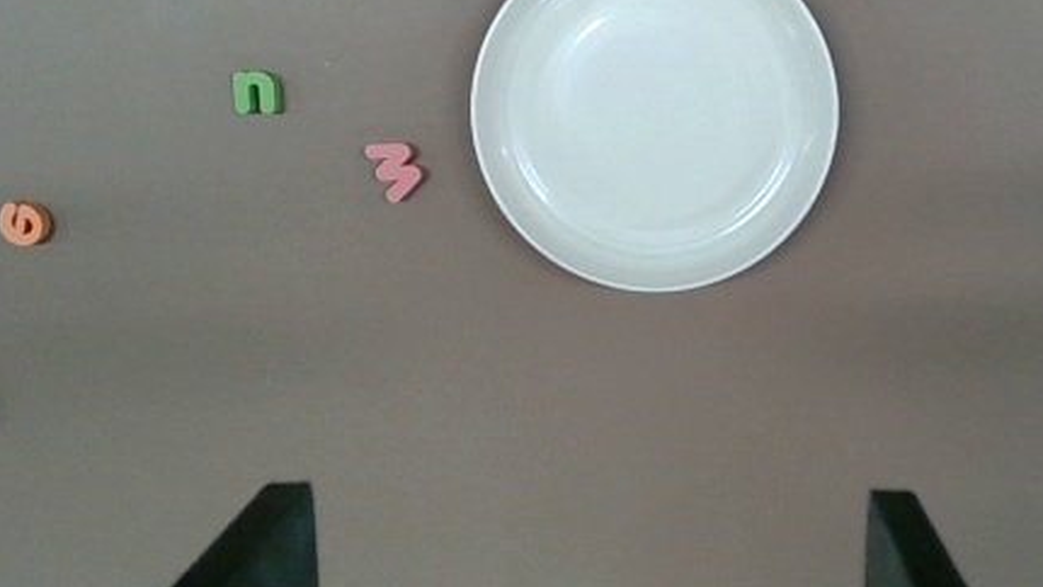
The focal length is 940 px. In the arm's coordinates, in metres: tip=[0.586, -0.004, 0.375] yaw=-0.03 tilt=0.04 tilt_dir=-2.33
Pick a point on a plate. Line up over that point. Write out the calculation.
Plate: at (651, 86)
Going straight down, the gripper lands at: (654, 176)
Offset right in the image ≈ -0.002 m
Offset up in the image ≈ 0.051 m
Image right, in the arm's axes = (cos(yaw), sin(yaw)) = (cos(-0.03), sin(-0.03)) = (1.000, -0.030)
Image up, in the arm's axes = (-sin(yaw), cos(yaw)) = (0.030, 1.000)
Move = offset right × image right + offset up × image up = -0.002 × (1.000, -0.030) + 0.051 × (0.030, 1.000) = (0.000, 0.051) m
New position = tip + move = (0.586, -0.004) + (0.000, 0.051) = (0.586, 0.047) m
Distance to move = √(0.000² + 0.051²) = 0.051 m
Lined up to begin with (within 0.02 m)? 0.051 ≥ 0.02, so no
